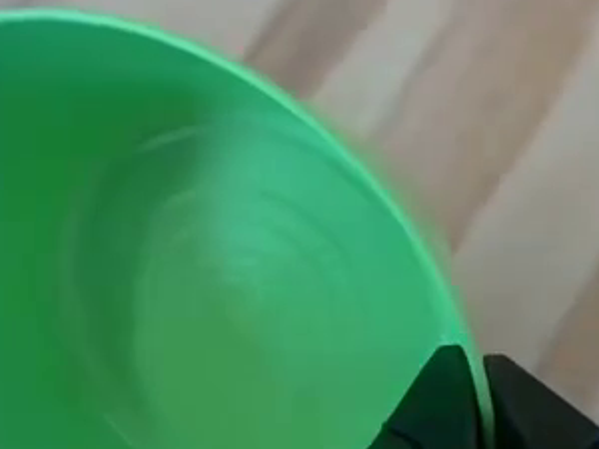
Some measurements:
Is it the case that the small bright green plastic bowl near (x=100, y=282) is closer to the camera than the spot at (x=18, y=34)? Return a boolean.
False
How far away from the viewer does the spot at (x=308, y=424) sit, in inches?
Approx. 6 inches
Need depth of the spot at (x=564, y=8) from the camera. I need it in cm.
Approx. 19 centimeters
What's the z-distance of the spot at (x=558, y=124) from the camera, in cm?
Approx. 20 centimeters
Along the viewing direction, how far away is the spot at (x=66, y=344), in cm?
Approx. 15 centimeters
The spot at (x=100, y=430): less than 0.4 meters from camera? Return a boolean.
True
